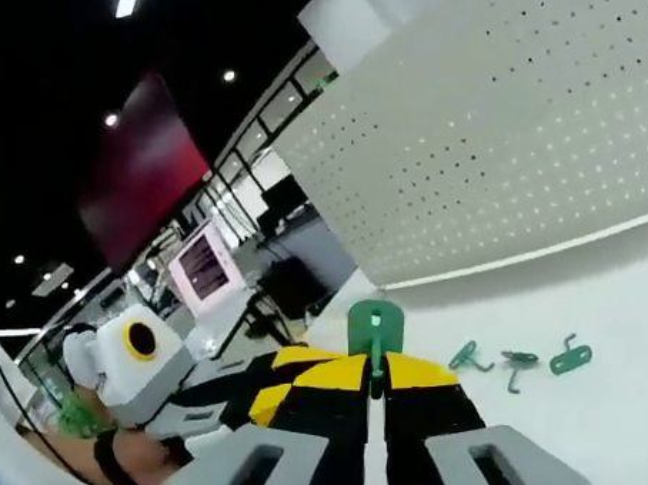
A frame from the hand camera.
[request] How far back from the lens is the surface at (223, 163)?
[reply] Roughly 549.9 cm
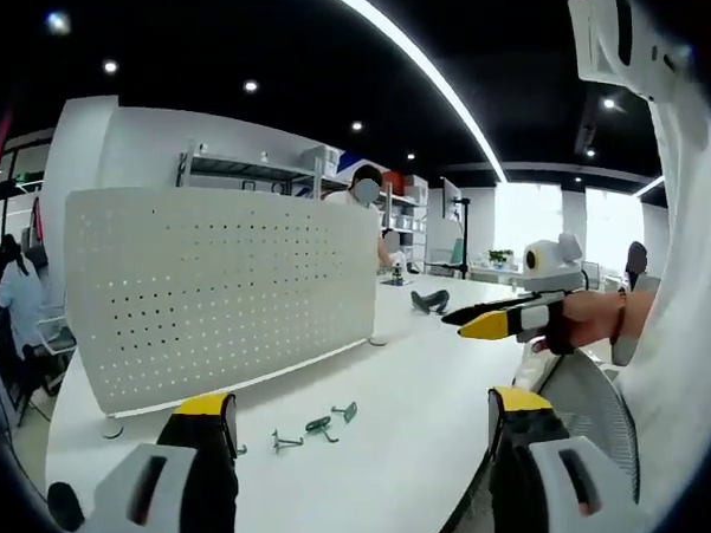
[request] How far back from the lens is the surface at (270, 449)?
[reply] Roughly 26.8 cm
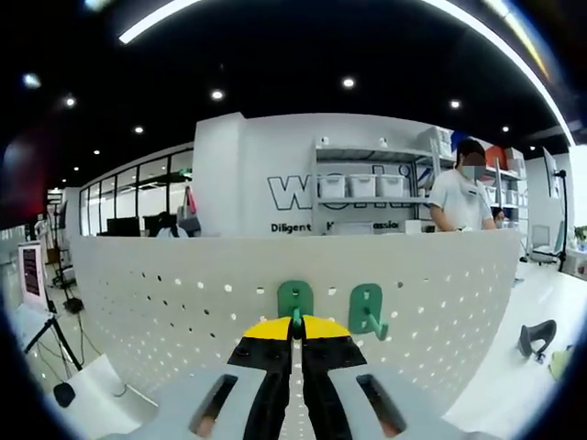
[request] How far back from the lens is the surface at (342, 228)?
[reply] Roughly 208.7 cm
